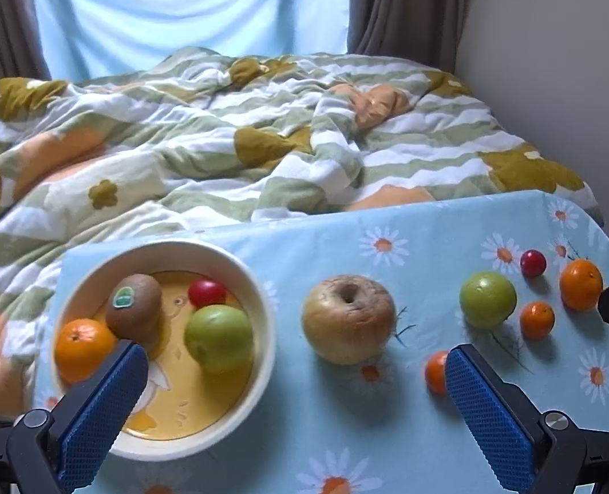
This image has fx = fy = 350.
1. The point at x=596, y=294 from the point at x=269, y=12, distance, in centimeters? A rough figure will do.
145 cm
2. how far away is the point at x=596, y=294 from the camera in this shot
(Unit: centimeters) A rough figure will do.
28 cm
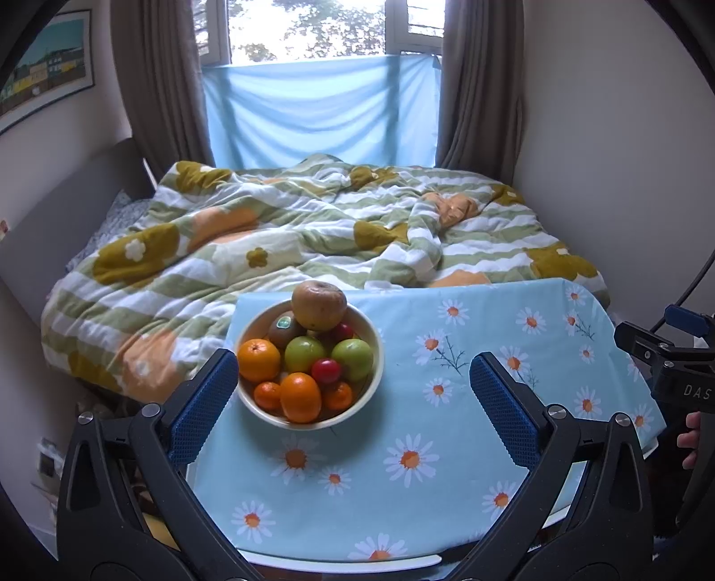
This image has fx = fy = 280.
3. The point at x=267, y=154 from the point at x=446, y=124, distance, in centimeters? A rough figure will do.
101 cm
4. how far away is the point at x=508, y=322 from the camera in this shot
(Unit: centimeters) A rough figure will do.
40 cm
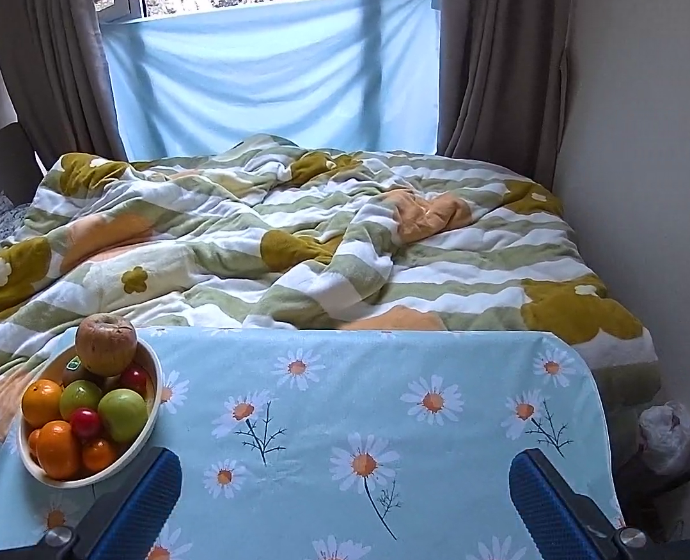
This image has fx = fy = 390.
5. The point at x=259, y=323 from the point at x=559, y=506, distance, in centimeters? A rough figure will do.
58 cm
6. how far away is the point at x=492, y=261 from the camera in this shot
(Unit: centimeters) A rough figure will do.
85 cm
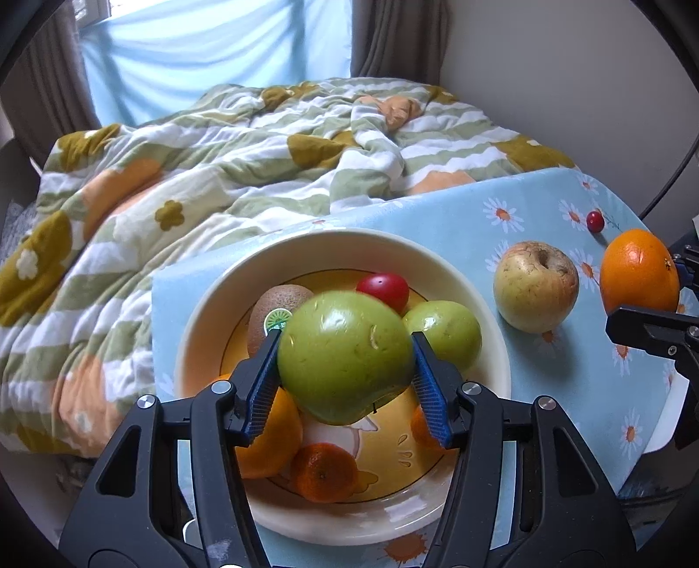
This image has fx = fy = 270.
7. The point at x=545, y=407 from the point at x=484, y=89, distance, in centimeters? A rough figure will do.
129 cm
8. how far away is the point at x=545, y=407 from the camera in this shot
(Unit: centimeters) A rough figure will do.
6 cm
